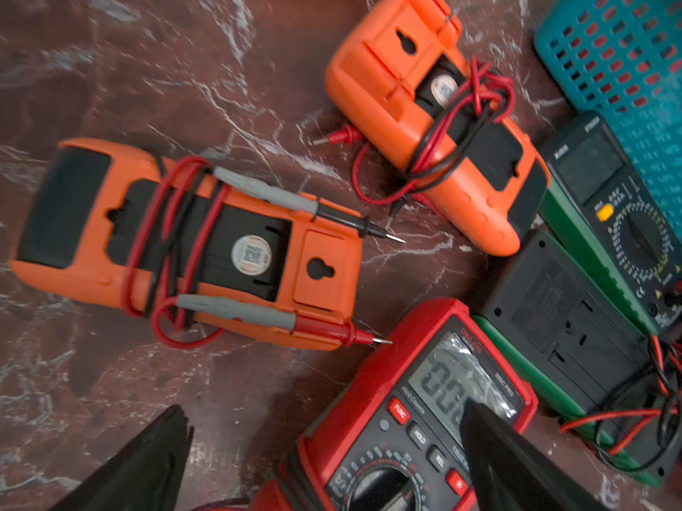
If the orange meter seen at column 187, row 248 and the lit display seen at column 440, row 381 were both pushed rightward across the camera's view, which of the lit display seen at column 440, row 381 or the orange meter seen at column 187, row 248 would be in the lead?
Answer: the lit display
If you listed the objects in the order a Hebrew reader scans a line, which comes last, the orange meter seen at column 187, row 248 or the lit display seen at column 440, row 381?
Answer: the orange meter
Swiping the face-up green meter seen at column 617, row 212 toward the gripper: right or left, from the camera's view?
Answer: left
